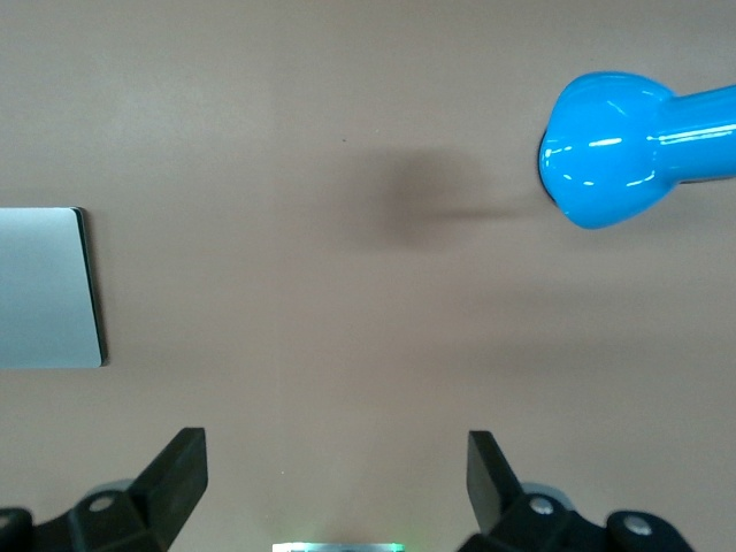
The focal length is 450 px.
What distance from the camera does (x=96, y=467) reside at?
0.630 m

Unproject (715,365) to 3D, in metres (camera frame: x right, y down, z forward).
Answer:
(0.477, 0.121, 0.610)

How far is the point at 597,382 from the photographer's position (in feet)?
2.010

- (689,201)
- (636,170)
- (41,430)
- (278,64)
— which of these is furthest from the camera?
(41,430)

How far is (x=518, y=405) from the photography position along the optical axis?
2.029 feet

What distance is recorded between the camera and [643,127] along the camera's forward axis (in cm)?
29.0

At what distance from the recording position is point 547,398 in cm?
61.7

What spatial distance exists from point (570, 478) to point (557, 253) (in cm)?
33.7

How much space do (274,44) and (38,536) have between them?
0.534 metres

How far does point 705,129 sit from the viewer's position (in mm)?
262

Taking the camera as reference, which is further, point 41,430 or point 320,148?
point 41,430

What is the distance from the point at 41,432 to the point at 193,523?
0.250 m

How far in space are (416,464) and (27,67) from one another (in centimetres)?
70.6

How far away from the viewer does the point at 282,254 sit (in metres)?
0.569

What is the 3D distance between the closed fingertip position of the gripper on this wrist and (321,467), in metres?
0.521

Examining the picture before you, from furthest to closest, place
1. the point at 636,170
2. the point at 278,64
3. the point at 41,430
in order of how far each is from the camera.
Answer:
1. the point at 41,430
2. the point at 278,64
3. the point at 636,170

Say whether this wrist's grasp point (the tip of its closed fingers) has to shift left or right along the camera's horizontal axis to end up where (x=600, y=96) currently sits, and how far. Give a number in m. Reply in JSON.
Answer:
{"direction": "right", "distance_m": 0.172}

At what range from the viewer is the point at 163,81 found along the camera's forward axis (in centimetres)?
52.3

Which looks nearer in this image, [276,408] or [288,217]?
[288,217]

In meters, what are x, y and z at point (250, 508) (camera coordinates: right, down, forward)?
(-0.177, 0.339, 0.648)

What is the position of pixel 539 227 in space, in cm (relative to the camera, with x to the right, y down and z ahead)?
(21.6, -6.5, 56.7)

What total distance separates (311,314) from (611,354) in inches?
16.21

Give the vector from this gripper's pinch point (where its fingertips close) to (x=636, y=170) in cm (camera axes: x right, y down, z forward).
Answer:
(19.2, -13.3, 13.8)

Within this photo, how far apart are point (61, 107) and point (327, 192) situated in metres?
0.332

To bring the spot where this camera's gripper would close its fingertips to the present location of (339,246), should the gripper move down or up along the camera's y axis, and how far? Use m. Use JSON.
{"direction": "up", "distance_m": 0.099}

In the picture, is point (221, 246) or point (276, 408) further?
point (276, 408)

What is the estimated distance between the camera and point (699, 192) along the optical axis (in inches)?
22.05
